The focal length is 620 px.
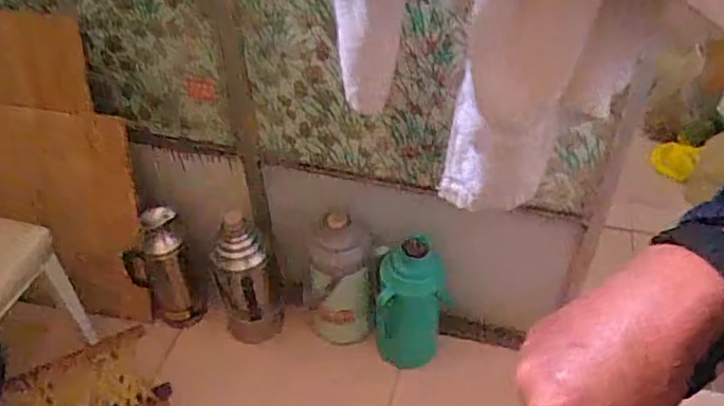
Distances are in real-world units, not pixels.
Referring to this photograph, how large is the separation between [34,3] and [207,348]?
87.5cm

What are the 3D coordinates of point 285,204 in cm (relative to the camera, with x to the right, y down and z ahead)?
(-17.9, 0.4, 144.8)

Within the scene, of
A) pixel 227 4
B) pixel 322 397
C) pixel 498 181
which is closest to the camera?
pixel 498 181

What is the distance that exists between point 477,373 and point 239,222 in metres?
0.74

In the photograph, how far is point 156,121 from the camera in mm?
1382

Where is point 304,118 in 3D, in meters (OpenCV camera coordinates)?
(-0.125, -0.182, 1.344)

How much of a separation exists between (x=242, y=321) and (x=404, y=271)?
42.3 cm

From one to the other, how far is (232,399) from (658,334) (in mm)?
1348

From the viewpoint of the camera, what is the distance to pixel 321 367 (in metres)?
1.61

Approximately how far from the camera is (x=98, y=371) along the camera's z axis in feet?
4.24

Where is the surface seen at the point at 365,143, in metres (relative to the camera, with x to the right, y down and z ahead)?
(0.008, -0.127, 1.326)

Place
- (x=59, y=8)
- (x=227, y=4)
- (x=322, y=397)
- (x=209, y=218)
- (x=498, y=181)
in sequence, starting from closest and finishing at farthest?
1. (x=498, y=181)
2. (x=227, y=4)
3. (x=59, y=8)
4. (x=209, y=218)
5. (x=322, y=397)

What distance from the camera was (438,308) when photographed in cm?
153.9

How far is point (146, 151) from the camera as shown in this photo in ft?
4.62

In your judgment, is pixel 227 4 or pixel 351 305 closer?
pixel 227 4

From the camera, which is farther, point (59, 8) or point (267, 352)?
point (267, 352)

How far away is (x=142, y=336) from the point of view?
1.49 m

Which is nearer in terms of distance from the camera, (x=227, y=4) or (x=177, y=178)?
(x=227, y=4)

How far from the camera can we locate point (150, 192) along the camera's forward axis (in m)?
1.42

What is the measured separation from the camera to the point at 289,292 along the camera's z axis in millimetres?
1520

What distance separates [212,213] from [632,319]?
1.22m

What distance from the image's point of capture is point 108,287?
4.863ft

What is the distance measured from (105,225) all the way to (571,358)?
4.228 feet
